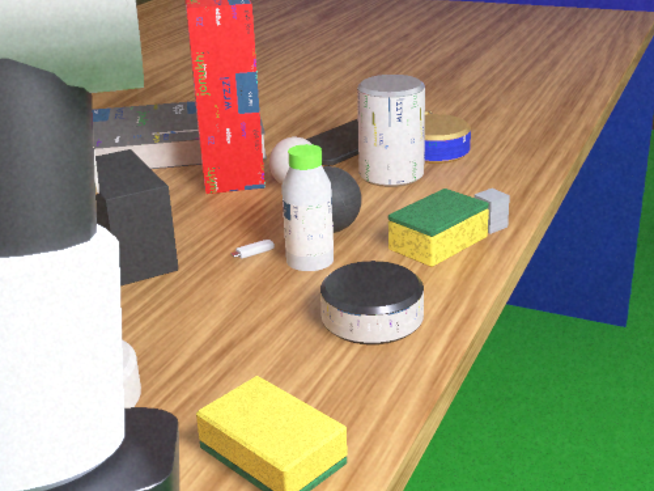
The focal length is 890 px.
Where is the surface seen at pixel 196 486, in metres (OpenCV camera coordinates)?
(-0.084, 0.155, 0.578)

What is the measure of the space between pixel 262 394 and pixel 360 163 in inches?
17.71

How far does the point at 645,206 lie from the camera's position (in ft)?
8.428

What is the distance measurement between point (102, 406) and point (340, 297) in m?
0.478

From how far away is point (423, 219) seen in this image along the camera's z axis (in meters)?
0.832

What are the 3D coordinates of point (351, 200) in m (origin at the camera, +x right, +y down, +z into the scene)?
(0.023, -0.043, 0.865)

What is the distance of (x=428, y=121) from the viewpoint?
1.084 meters

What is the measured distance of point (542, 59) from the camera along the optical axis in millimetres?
1433

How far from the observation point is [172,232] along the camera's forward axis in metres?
0.819

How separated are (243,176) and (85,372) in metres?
0.770

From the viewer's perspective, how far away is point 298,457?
0.553m

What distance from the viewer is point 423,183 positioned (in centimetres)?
100.1

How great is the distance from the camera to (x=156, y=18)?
70.97 inches

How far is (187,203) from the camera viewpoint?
97.6 cm

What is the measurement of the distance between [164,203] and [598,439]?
3.800 ft

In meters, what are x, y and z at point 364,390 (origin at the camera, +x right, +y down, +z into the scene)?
(0.028, 0.107, 0.662)
